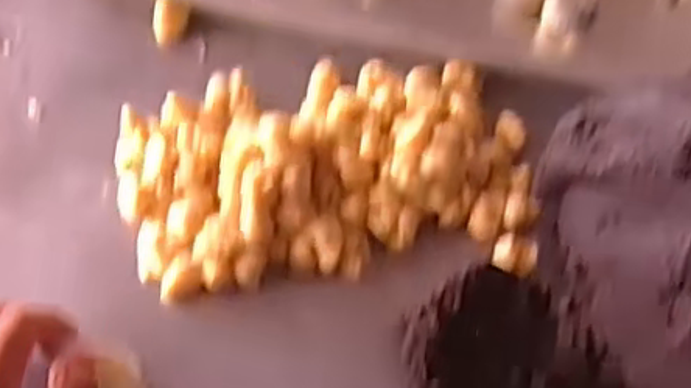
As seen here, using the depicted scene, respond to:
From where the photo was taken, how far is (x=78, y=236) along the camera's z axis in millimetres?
562

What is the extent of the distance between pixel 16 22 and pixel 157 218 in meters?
0.196

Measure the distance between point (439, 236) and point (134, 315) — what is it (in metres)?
0.190

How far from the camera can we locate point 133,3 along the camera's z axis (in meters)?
0.651

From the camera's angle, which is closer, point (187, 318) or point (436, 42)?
point (187, 318)

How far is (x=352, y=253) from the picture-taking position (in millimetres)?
544

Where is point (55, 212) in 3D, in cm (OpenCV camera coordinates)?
(-18.0, 1.1, 57.0)

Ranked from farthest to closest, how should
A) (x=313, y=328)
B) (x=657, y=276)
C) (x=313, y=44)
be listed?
1. (x=313, y=44)
2. (x=313, y=328)
3. (x=657, y=276)

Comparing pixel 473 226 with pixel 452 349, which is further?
pixel 473 226

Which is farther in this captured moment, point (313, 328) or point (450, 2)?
point (450, 2)

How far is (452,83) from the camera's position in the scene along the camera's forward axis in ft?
2.014

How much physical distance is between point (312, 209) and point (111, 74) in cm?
18.1

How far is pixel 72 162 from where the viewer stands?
590 millimetres

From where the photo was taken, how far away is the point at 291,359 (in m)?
0.531

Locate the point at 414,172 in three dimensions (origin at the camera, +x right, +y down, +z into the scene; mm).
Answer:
(41, -13, 559)

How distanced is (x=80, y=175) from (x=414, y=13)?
0.268m

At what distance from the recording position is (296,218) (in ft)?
1.780

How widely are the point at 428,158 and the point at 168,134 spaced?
160mm

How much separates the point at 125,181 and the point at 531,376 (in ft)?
0.876

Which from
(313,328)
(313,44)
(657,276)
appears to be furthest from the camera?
(313,44)

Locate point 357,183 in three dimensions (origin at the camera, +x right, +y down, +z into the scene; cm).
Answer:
(0.7, -0.6, 56.2)

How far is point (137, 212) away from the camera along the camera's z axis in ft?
1.832

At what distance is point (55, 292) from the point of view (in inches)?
21.29
